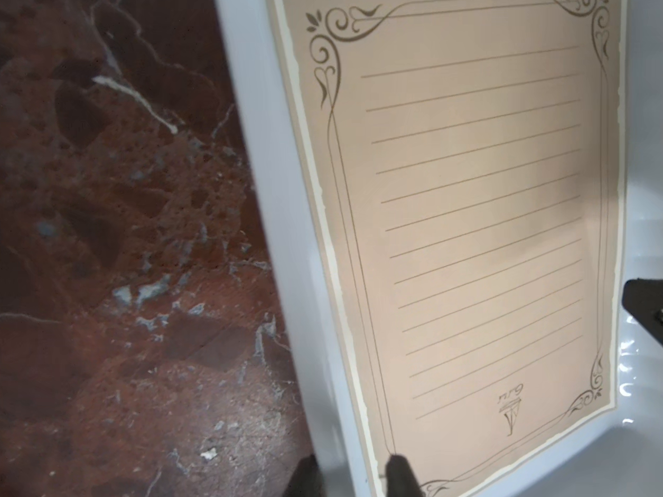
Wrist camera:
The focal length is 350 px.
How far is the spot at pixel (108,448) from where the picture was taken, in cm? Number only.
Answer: 13.8
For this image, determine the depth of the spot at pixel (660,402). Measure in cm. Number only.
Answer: 21.5
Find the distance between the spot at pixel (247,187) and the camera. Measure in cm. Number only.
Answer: 14.2
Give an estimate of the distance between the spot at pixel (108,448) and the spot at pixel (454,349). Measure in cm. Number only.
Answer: 15.8
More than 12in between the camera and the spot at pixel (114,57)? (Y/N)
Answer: N
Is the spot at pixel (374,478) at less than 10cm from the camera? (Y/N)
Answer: N
